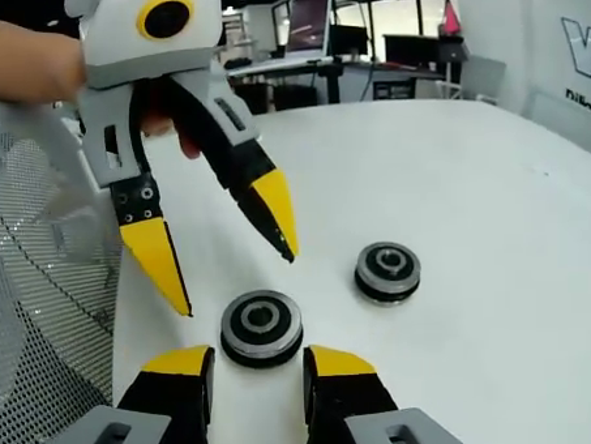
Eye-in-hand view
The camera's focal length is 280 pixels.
**Could you estimate how far the spot at <90, 157> is from the camera?
Options: 19 cm | 11 cm**
11 cm

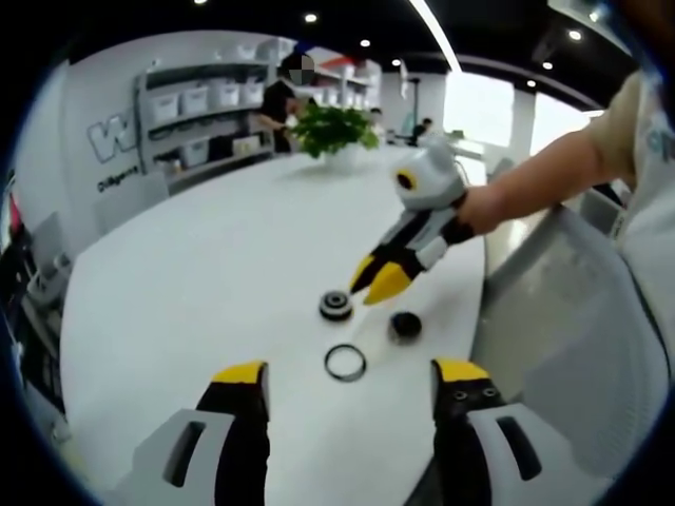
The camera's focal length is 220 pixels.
**Could you estimate how far the spot at <344, 85> is from the camera?
Options: 165 cm | 274 cm | 456 cm**
274 cm

